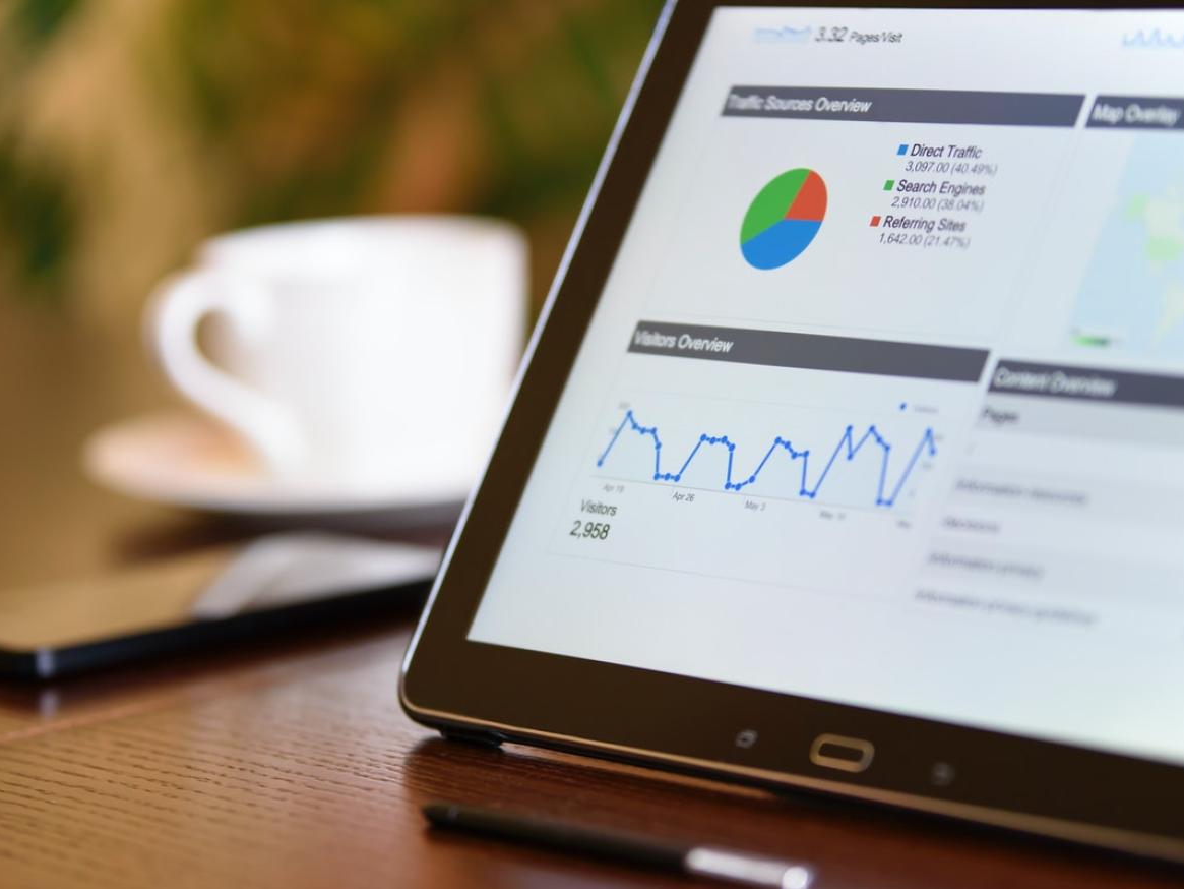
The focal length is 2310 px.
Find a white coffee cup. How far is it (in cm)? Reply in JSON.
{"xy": [353, 345], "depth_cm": 69.5}
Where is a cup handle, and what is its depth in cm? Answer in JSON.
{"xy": [207, 376], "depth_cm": 69.5}
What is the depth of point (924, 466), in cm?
44.2
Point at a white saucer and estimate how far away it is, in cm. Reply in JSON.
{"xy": [237, 473], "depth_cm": 70.7}
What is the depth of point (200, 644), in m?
0.55
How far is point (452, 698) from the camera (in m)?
0.46
